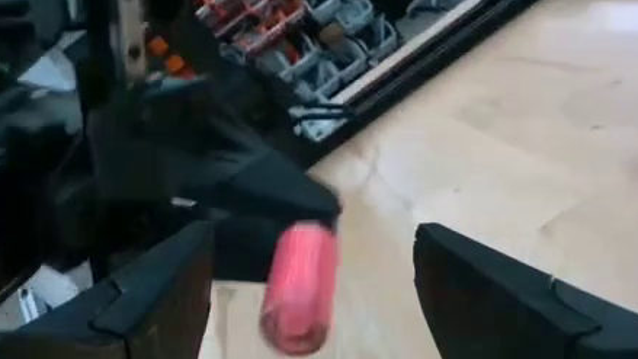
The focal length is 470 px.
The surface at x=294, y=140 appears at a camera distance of 58 centimetres.
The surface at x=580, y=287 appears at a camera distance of 26 centimetres.
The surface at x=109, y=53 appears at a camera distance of 14 centimetres.
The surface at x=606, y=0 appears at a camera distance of 48 centimetres.
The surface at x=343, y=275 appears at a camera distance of 38 centimetres.
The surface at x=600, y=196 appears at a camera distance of 29 centimetres.
